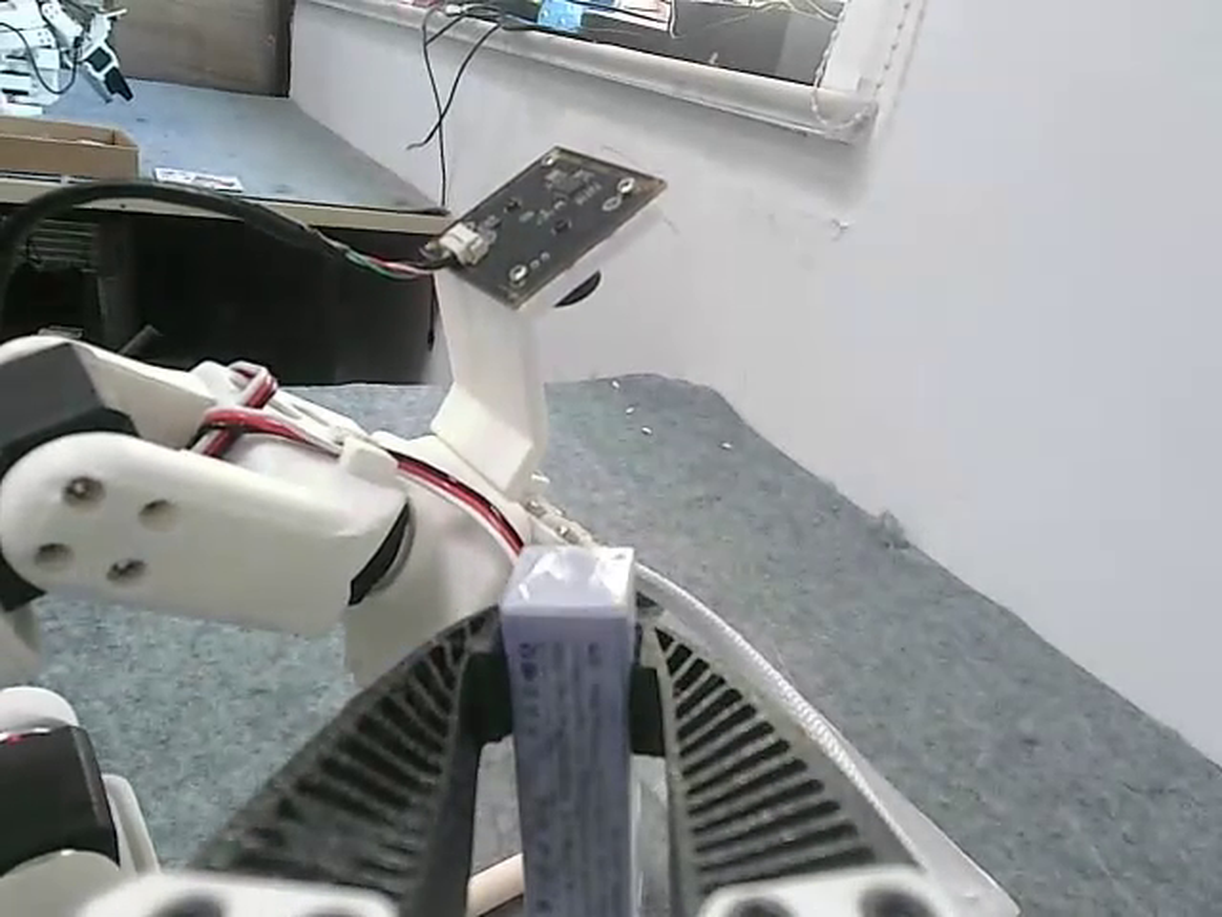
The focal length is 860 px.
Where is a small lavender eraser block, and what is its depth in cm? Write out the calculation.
Position in the image: (569, 747)
Edges: (511, 732), (628, 731)
Size in the image = √((628 - 511)² + (732 - 731)²) = 117 px
Real size ≈ 1.6 cm
Distance from the camera = focal length · real size / size in the image = 860 · 1.6 / 117 = 11.8 cm
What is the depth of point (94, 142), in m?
1.081
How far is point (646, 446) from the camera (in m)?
0.641
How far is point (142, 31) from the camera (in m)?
1.815
